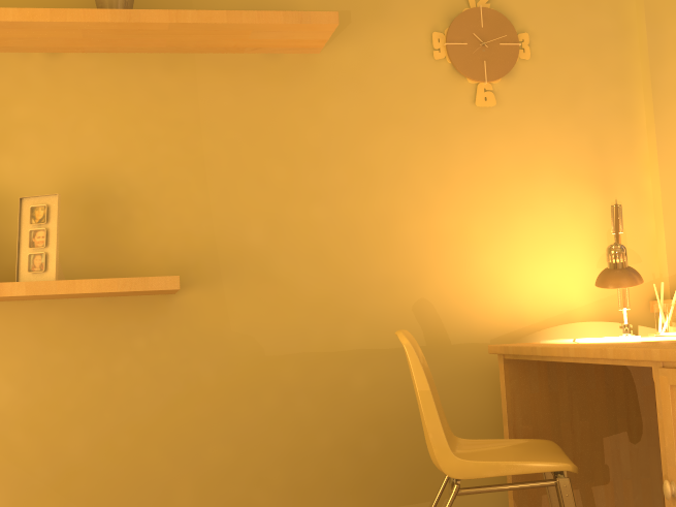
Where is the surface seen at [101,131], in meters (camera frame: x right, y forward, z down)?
(-0.77, 2.93, -0.40)

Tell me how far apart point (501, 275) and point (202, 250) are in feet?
3.38

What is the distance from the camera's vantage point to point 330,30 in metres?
2.89

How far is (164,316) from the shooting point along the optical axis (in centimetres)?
293

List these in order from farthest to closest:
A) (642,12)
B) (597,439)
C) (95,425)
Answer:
(642,12)
(597,439)
(95,425)

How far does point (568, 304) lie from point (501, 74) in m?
0.83

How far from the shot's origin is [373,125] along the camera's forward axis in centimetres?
314

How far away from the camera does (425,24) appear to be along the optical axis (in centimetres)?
322

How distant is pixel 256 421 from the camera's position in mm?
2962

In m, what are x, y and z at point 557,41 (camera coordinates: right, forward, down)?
(0.79, 3.32, -0.76)

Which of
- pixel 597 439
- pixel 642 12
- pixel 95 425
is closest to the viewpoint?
pixel 95 425

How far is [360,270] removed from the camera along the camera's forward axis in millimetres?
3085

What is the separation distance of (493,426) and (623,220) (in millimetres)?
877

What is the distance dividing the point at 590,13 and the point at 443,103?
2.20 feet

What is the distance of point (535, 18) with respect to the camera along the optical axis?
331 centimetres

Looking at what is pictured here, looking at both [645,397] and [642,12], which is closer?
[645,397]

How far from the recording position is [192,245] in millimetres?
2966

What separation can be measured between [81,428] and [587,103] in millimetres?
2074

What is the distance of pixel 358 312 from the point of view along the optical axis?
307 cm

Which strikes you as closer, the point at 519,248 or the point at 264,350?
the point at 264,350

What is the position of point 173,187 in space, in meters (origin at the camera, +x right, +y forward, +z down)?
(-0.54, 2.97, -0.22)

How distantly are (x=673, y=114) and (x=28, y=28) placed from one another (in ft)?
7.31

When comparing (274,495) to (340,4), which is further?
(340,4)
